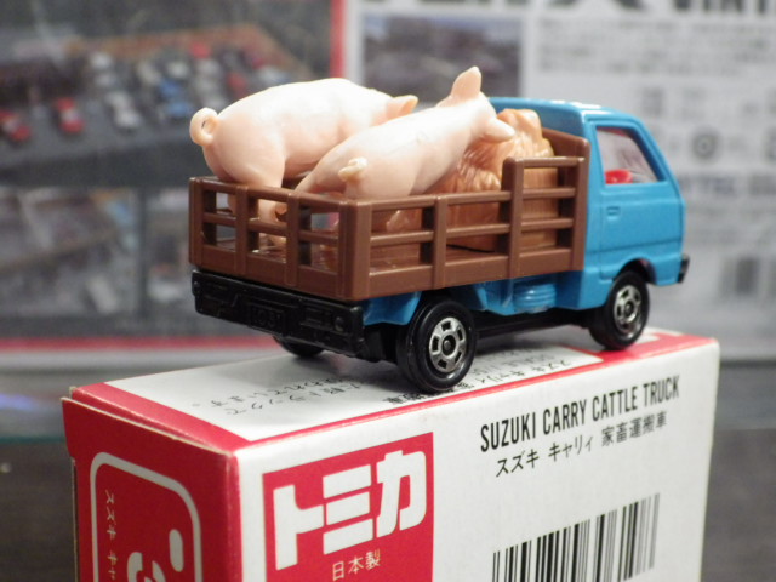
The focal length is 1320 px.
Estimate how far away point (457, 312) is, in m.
0.142
